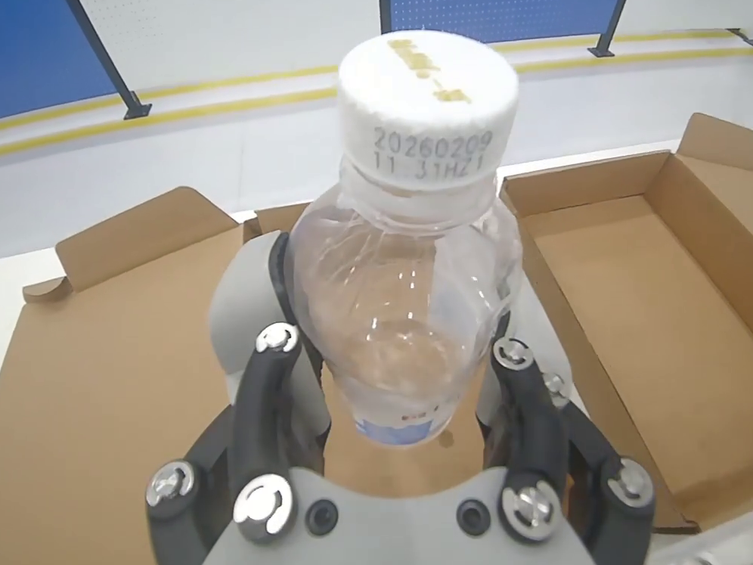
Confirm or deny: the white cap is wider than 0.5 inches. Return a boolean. true
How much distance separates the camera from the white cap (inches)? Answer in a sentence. I'd estimate 2.6 inches.
